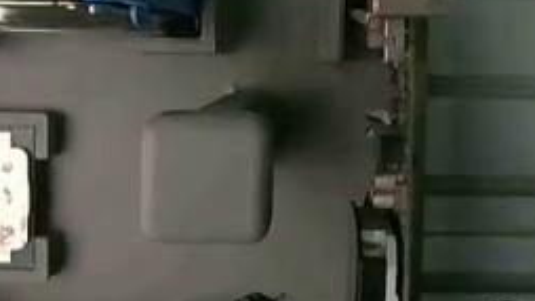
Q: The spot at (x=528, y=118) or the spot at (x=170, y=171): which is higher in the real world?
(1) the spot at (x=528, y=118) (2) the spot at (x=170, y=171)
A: (2) the spot at (x=170, y=171)
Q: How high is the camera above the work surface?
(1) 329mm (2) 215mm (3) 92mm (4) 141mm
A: (1) 329mm
